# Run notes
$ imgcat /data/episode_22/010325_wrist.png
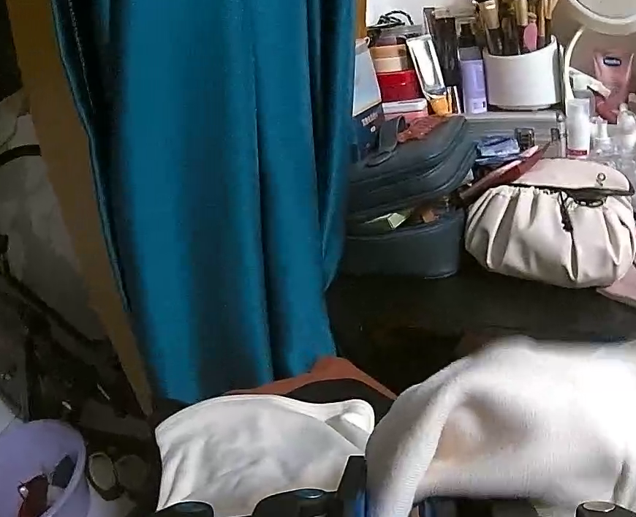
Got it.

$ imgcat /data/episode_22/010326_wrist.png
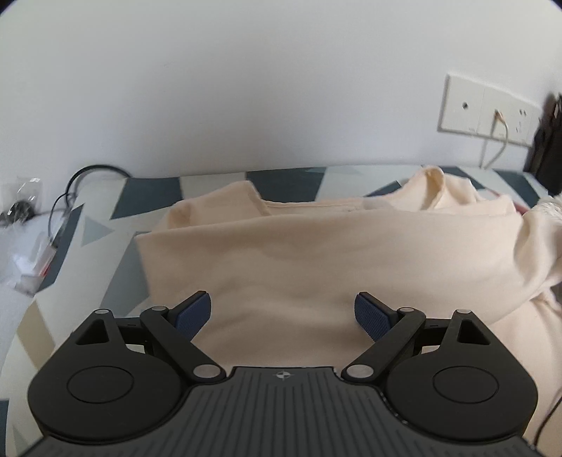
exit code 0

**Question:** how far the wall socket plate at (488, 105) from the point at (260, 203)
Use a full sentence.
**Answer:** The wall socket plate at (488, 105) and the point at (260, 203) sit about 0.395 metres from each other.

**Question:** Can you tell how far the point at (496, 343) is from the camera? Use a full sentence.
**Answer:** In this image, the depth of the point at (496, 343) is roughly 0.061 metres.

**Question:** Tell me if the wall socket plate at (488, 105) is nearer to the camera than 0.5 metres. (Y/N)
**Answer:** Y

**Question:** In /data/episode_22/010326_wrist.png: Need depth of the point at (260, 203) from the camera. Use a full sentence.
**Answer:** The estimated depth of the point at (260, 203) from the camera is 0.260 metres.

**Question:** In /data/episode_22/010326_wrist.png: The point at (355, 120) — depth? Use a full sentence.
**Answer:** The estimated depth of the point at (355, 120) from the camera is 0.324 metres.

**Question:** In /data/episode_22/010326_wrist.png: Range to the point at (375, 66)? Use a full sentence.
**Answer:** The camera is separated from the point at (375, 66) by 0.271 metres.

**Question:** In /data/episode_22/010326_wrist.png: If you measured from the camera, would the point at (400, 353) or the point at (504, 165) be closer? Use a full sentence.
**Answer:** Looking at the point at (400, 353) and the point at (504, 165), what sits nearer the lens is the point at (400, 353).

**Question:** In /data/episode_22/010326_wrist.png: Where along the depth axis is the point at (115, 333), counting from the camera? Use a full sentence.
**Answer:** The point at (115, 333) lies at roughly 0.071 metres from the camera.

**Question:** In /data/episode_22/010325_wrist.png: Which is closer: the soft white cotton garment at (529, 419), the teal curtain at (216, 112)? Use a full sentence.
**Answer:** In the depth comparison of the soft white cotton garment at (529, 419) and the teal curtain at (216, 112), the closer one is the soft white cotton garment.

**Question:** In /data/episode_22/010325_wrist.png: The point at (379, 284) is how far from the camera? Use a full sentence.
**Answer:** In camera coordinates, the point at (379, 284) has a depth of 0.682 metres.

